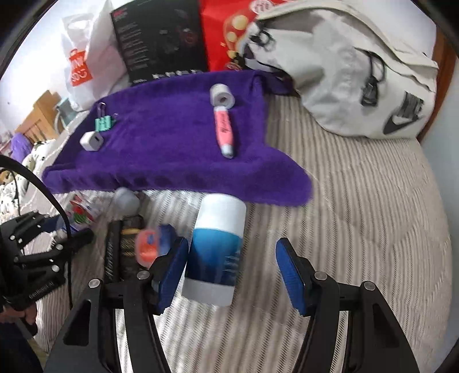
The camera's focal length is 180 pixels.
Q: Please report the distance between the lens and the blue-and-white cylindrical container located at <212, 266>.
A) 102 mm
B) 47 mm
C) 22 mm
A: A
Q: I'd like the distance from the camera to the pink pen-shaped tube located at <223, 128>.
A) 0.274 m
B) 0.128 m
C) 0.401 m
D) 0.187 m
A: D
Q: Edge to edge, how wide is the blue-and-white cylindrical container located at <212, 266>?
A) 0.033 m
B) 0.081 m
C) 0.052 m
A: A
